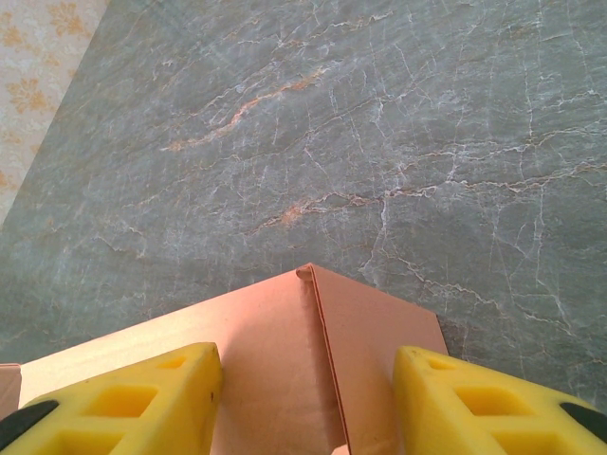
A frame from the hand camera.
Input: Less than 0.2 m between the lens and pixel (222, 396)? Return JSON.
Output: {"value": true}
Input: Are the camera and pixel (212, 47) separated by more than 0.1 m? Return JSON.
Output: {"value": true}
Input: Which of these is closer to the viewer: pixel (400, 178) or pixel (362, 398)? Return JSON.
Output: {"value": "pixel (362, 398)"}
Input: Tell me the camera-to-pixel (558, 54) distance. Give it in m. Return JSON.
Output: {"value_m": 0.169}
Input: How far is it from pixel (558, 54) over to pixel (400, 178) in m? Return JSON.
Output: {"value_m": 0.089}
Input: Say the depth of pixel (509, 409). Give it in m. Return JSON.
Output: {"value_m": 0.068}
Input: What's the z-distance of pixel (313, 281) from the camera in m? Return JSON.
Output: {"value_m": 0.091}
